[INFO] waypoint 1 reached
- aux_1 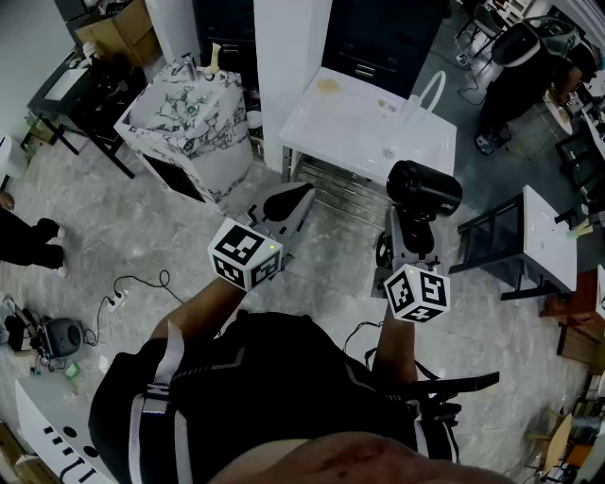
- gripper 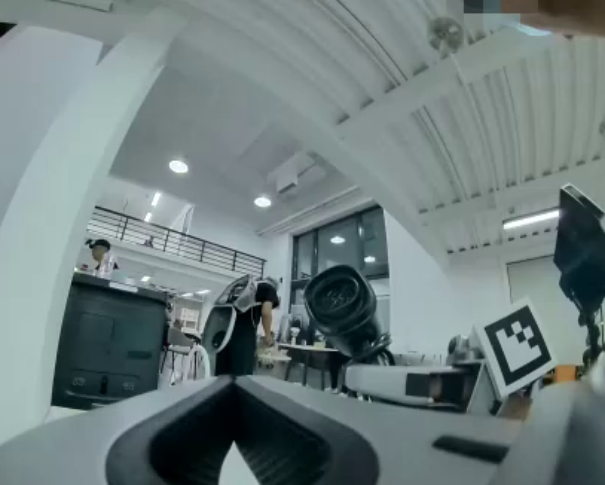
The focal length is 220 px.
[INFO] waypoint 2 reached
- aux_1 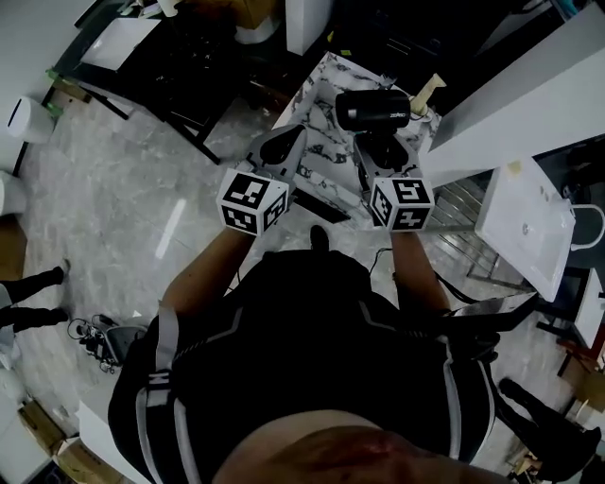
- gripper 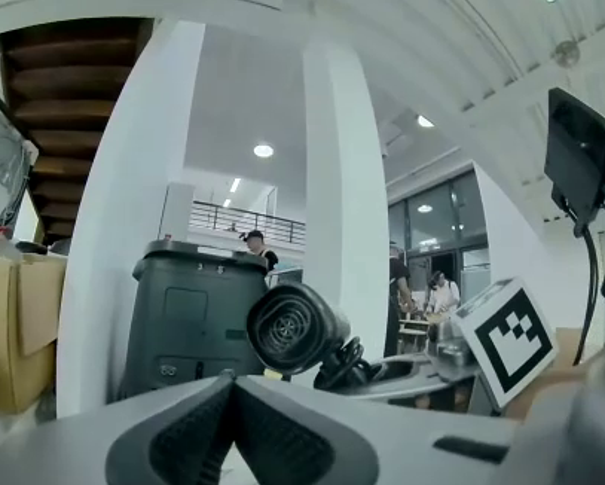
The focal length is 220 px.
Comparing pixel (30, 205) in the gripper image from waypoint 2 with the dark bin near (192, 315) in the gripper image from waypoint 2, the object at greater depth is pixel (30, 205) in the gripper image from waypoint 2.
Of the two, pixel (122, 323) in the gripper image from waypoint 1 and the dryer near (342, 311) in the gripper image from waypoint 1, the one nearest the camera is the dryer near (342, 311) in the gripper image from waypoint 1.
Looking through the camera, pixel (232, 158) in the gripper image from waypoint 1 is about 536cm away.
